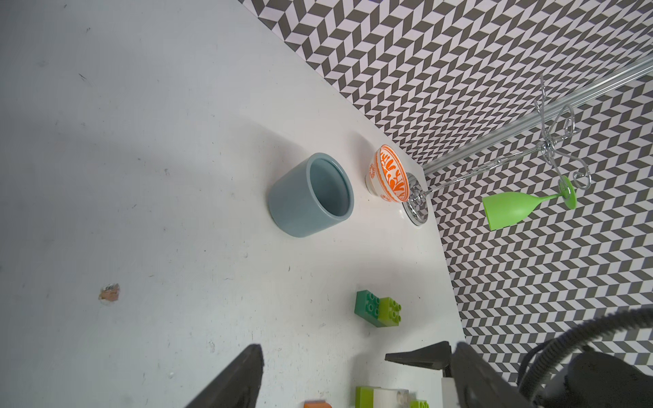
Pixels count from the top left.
Measured at the fingertips, my distance to the grey-blue cup is 15.8 centimetres.
Straight-line range from the fingertips to the patterned orange-and-white bowl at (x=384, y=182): 36.1 centimetres.
